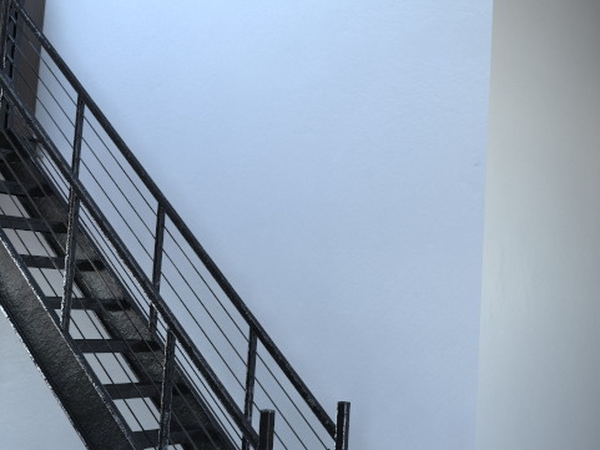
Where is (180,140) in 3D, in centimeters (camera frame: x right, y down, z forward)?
(-59, -42, 545)

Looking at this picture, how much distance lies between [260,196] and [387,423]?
1.21 meters

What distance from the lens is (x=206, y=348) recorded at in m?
5.25

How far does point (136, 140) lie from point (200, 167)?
433 millimetres

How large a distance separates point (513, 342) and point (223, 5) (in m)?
2.13

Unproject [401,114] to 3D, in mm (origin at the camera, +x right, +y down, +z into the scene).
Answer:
(444, -487, 4818)

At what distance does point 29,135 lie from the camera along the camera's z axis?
5942mm

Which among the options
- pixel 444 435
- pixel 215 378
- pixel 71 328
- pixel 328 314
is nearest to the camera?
pixel 215 378

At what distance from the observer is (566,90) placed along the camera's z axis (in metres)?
5.48

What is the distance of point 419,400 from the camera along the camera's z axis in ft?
15.3

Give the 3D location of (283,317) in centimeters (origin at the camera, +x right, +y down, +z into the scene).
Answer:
(-7, 42, 504)

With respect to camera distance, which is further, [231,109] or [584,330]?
[584,330]

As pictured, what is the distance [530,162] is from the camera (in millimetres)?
5037

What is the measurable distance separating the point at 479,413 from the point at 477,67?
1.44 metres

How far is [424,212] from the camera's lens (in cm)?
472

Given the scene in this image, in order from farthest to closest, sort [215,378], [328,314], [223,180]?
1. [223,180]
2. [328,314]
3. [215,378]

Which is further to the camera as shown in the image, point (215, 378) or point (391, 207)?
point (391, 207)

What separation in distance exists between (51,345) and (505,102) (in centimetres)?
218

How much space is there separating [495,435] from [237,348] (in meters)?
1.25

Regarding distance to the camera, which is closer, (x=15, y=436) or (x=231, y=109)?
(x=231, y=109)

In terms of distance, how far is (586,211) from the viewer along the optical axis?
227 inches

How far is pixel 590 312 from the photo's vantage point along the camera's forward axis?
5833mm

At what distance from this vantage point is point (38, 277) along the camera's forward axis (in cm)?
586
